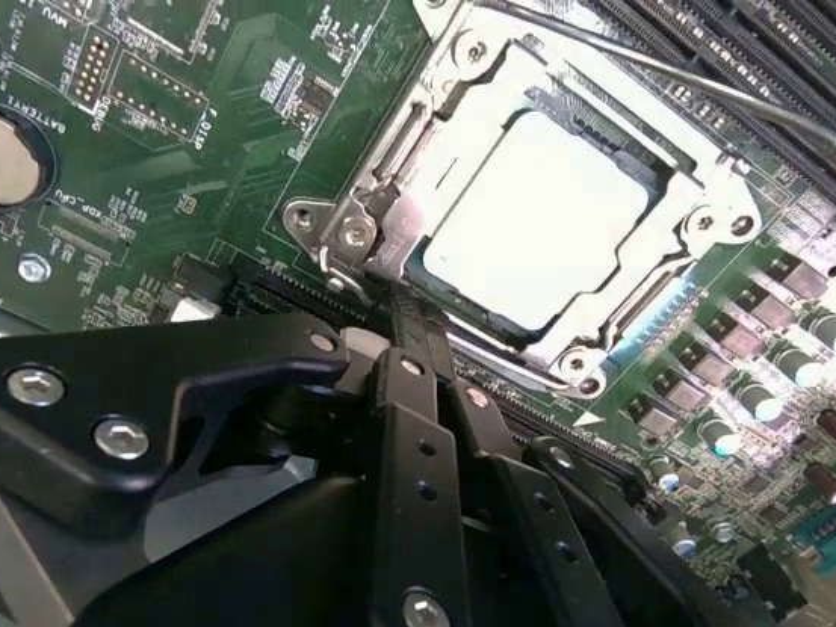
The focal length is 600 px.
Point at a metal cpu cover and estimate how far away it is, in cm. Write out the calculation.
Pixel: (548, 234)
Endpoints: (462, 295), (633, 77)
Span in pixels = √((633 − 462)² + (295 − 77)²) = 277 px
True span ≈ 6.0 cm
Distance from the camera = focal length × true span ÷ span in pixels = 600 × 6.0 ÷ 277 = 13.0 cm
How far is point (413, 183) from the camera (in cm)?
13.6
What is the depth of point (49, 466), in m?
0.065
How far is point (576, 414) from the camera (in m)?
0.178
